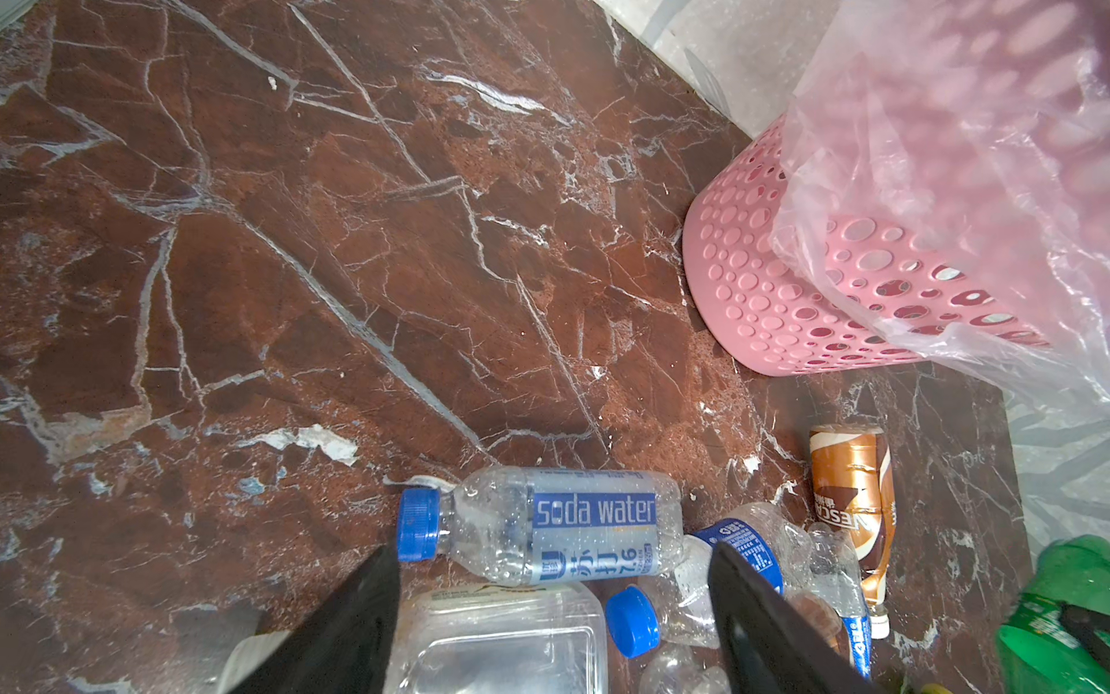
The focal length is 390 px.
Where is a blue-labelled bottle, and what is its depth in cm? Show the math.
Position in the image: (533, 526)
Edge pixels: (398, 525), (681, 525)
Span in pixels = 681 − 398 = 283 px
Actual span ≈ 15.6 cm
Depth = focal length × actual span ÷ span in pixels = 390 × 15.6 ÷ 283 = 21.5 cm
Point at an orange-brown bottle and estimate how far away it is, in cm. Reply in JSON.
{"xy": [853, 483], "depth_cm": 33.4}
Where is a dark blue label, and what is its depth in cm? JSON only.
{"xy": [564, 509], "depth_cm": 20.6}
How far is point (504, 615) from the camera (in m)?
0.18
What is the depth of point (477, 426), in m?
0.25
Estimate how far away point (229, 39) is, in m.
0.24
